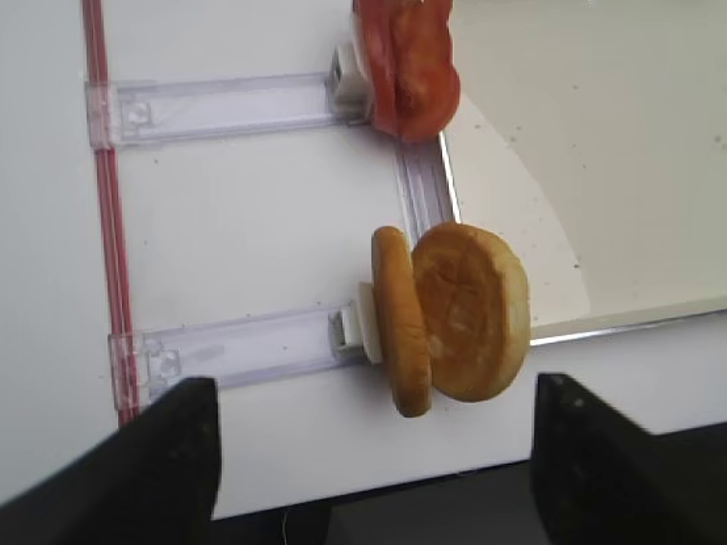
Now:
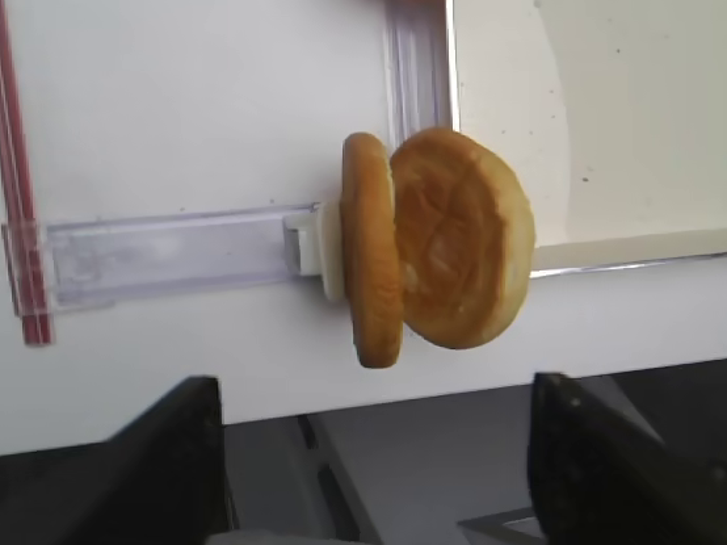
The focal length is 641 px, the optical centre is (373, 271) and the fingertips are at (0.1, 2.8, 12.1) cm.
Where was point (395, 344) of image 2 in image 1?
[426, 377]
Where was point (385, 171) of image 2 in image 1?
[404, 246]
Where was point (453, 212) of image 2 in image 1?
[462, 280]
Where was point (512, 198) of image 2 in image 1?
[504, 257]
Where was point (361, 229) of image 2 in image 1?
[389, 287]
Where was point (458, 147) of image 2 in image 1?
[460, 230]
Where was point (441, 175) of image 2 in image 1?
[450, 254]
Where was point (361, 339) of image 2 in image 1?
[397, 383]
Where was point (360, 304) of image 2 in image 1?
[393, 343]
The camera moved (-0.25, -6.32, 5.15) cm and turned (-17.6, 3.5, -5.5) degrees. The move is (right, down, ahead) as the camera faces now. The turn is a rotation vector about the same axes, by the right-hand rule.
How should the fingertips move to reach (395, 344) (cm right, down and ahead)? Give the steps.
Match in image 1: (426, 377)
Lens distortion: small
Corrected for the turn = (426, 377) rotated by (17.6, -3.5, 5.5) degrees = (385, 181)
Disparity in y = 181 - 344 = -163 px
Pixels from centre = 181 - 271 = -90 px
Depth = (focal length · move down - pixels from centre · move ahead) / disparity = (641 · (-6.32) - (-90) · 5.15) / (-163) = (-4051.12 - (-463.5)) / (-163) = -3587.62 / (-163) = 22.0 cm
Right of the camera = (x - centre x) · depth / focal length = (395 - 373) · 22.0 / 641 = 0.8 cm
Down from the camera = (y - centre y) · depth / focal length = (344 - 271) · 22.0 / 641 = 2.5 cm
From the fingertips = (right, down, depth) - fingertips = (0.8, 2.5, 22.0) - (0.1, 2.8, 12.1) = (0.7, -0.3, 9.9) cm
Would the fingertips close on that exact spot? no
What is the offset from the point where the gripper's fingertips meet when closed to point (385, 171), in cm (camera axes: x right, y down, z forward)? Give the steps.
Match in image 1: (404, 246)
Lens distortion: small
Corrected for the turn = (404, 246) rotated by (17.6, -3.5, 5.5) degrees = (378, 42)
Disparity in y = 42 - 171 = -129 px
Pixels from centre = 42 - 271 = -229 px
Depth = (focal length · move down - pixels from centre · move ahead) / disparity = (641 · (-6.32) - (-229) · 5.15) / (-129) = (-4051.12 - (-1179.35)) / (-129) = -2871.77 / (-129) = 22.3 cm
Right of the camera = (x - centre x) · depth / focal length = (385 - 373) · 22.3 / 641 = 0.4 cm
Down from the camera = (y - centre y) · depth / focal length = (171 - 271) · 22.3 / 641 = -3.5 cm
From the fingertips = (right, down, depth) - fingertips = (0.4, -3.5, 22.3) - (0.1, 2.8, 12.1) = (0.3, -6.3, 10.2) cm
Would the fingertips close on that exact spot? no
